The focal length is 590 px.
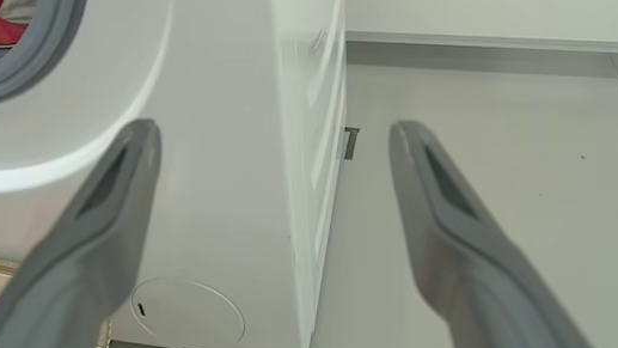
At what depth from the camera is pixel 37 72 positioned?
0.408m

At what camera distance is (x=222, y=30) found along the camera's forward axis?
355 millimetres

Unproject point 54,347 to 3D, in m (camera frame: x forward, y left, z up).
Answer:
(0.068, 0.030, -0.020)

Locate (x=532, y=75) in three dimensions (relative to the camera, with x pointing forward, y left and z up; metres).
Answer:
(1.020, -0.374, 0.171)

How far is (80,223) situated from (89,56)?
347 millimetres

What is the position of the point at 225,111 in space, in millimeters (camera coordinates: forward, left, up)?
(392, 57, 44)

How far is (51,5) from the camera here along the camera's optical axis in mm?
369

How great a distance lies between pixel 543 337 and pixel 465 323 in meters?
0.012

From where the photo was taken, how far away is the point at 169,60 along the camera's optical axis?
0.371m

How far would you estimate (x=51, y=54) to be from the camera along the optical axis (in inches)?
15.64

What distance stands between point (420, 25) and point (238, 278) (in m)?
0.614

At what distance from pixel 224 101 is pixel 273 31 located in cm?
6.2

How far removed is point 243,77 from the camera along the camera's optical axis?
374mm

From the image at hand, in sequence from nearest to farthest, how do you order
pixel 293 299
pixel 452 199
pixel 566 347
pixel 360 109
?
pixel 566 347
pixel 452 199
pixel 293 299
pixel 360 109

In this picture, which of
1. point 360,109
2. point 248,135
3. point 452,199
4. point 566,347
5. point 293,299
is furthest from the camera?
point 360,109

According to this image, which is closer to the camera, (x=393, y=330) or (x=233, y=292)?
(x=233, y=292)

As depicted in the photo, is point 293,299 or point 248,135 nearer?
point 248,135

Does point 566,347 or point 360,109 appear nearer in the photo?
point 566,347

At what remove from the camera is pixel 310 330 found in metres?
0.571

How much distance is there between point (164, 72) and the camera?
377mm

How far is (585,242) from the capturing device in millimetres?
729

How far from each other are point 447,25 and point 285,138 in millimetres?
633
